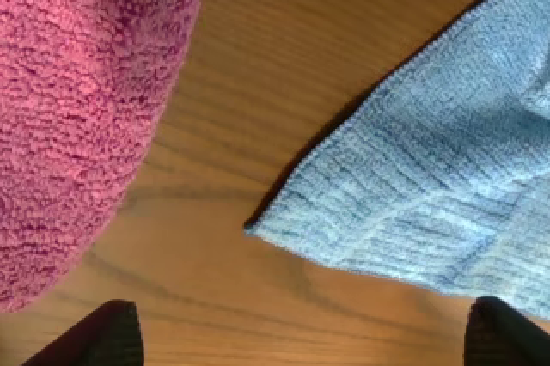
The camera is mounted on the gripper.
Question: how much do we shift the wrist sideways to center the fingers on the blue cloth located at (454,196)
Answer: 8.6 cm right.

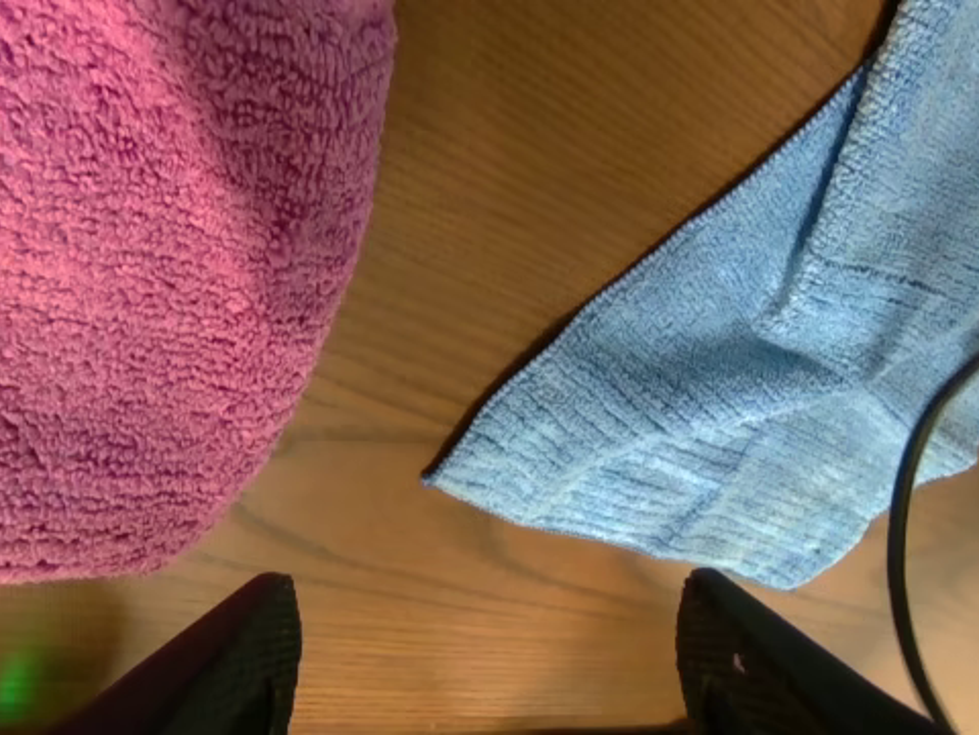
Question: how much do we shift the wrist sideways to center the fingers on the blue cloth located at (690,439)
Answer: 9.7 cm right.

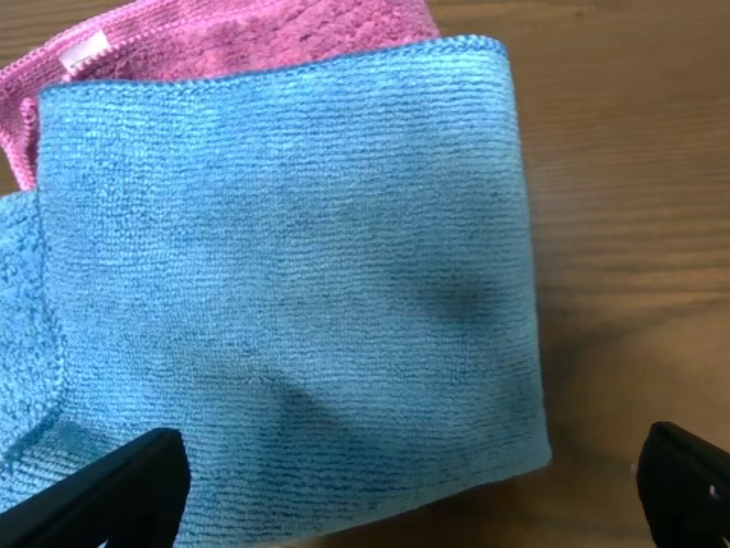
Question: how much do we shift the wrist sideways to center the fingers on the blue cloth located at (250,286)
Answer: 4.1 cm left.

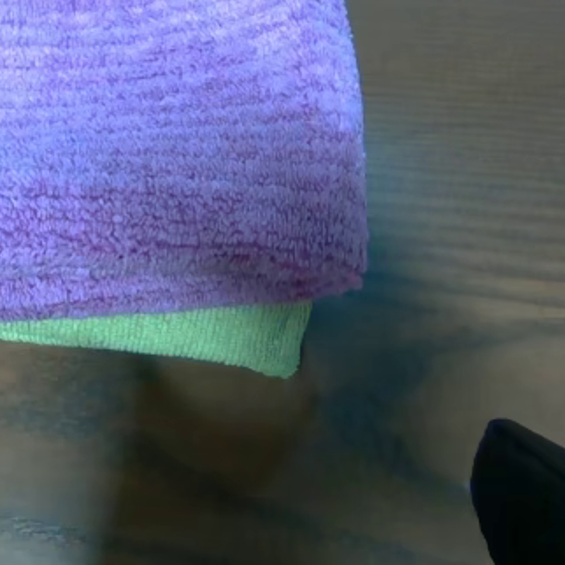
Question: how much do we shift the wrist sideways to center the fingers on the purple cloth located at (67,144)
Answer: 3.5 cm left.

